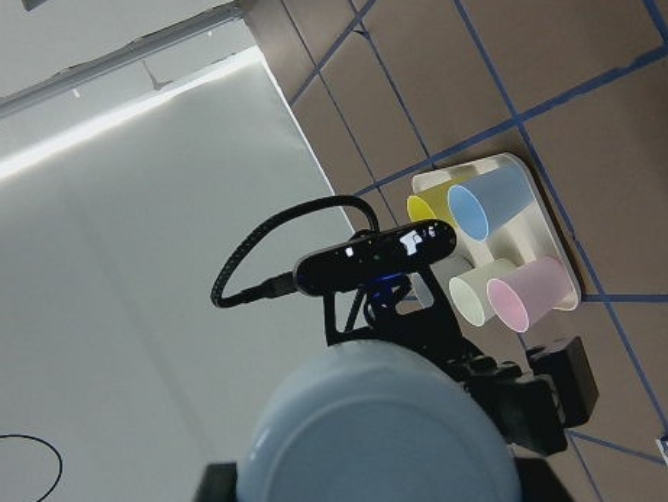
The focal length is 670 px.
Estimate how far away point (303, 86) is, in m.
1.332
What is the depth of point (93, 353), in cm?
239.8
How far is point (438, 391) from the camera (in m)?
0.148
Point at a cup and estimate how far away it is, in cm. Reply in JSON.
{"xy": [522, 295], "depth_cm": 82.0}
